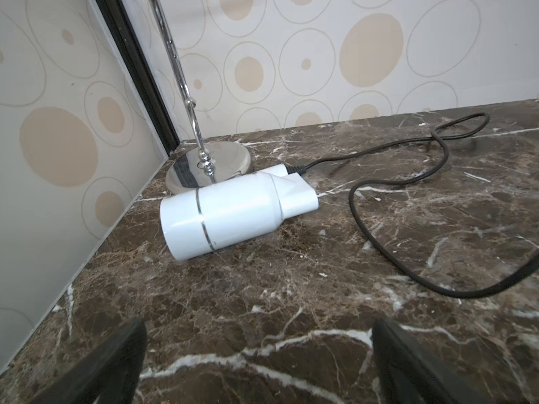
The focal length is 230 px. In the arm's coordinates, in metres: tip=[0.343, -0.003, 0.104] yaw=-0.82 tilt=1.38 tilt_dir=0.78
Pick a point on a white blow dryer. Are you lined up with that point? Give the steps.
White blow dryer: pixel (213, 216)
Going straight down, the gripper lands at: (283, 398)
Gap right in the image ≈ -0.051 m
Gap up in the image ≈ 0.121 m
Image right, in the arm's axes = (cos(yaw), sin(yaw)) = (cos(-0.82), sin(-0.82)) = (0.682, -0.731)
Image up, in the arm's axes = (-sin(yaw), cos(yaw)) = (0.731, 0.682)
Move = gap right × image right + gap up × image up = -0.051 × (0.682, -0.731) + 0.121 × (0.731, 0.682) = (0.054, 0.120) m
Goal = tip + move = (0.343, -0.003) + (0.054, 0.120) = (0.397, 0.117) m
Distance to move = √(0.054² + 0.120²) = 0.132 m
Lined up (within 0.02 m)? 0.132 ≥ 0.02, so no
